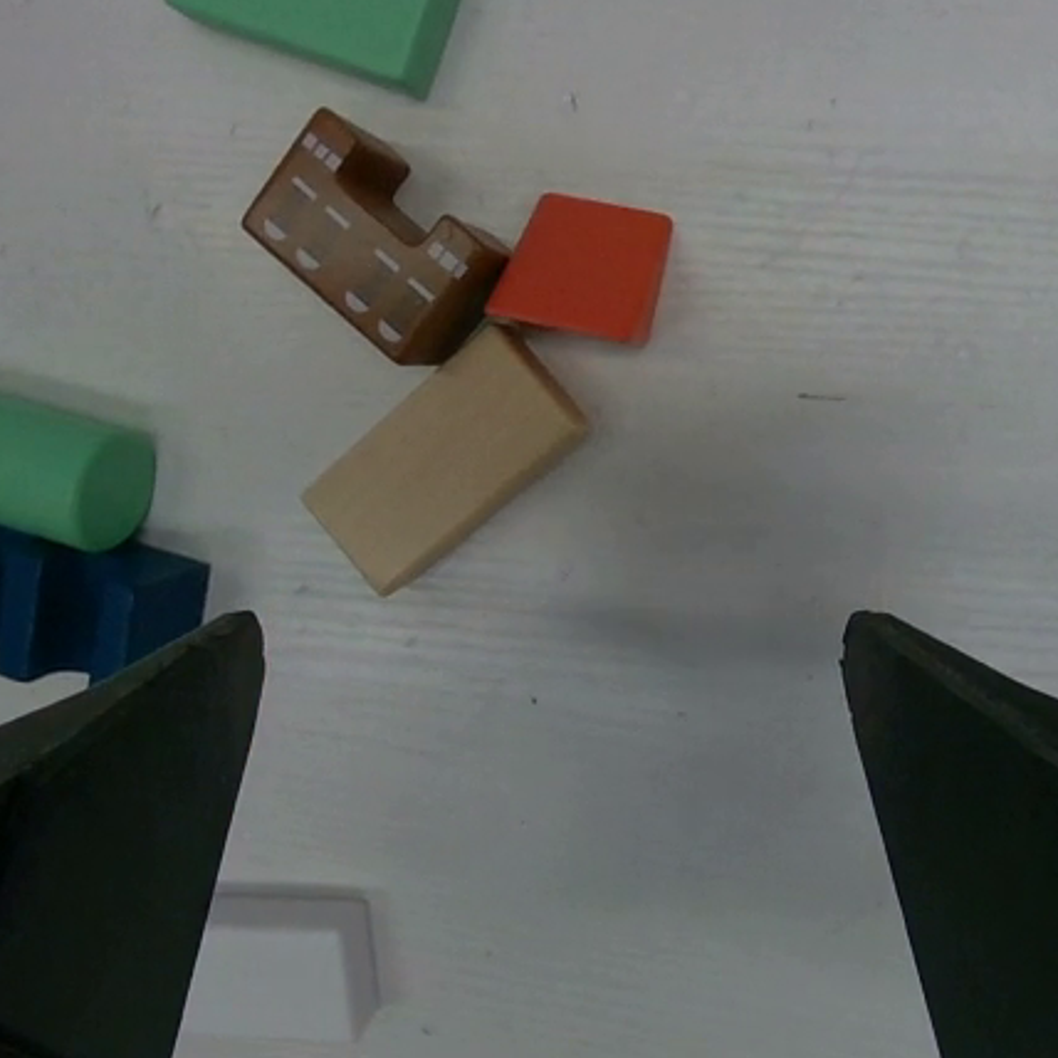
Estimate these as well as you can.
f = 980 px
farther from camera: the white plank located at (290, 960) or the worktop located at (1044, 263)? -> My answer is the white plank.
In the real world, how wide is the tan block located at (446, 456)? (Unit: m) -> Roughly 0.031 metres.
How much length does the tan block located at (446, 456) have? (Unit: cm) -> Looks like 6.1 centimetres.
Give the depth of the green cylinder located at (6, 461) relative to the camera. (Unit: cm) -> Roughly 20.5 centimetres.
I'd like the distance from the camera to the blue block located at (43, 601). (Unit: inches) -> The depth is 8.3 inches.
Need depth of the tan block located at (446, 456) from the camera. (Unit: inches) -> 8.1 inches, roughly.
